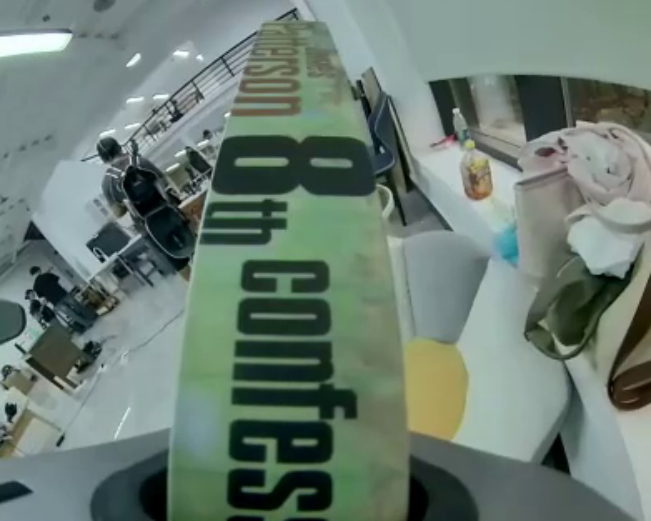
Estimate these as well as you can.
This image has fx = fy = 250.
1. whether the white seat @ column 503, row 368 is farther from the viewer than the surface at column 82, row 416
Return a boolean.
False
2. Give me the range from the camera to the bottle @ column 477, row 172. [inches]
31.8 inches
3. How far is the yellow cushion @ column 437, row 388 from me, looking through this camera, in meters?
0.582 meters
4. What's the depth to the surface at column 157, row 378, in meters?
1.450 meters
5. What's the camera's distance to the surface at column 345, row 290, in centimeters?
6.9 centimeters
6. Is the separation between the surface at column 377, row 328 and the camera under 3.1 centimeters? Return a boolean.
False
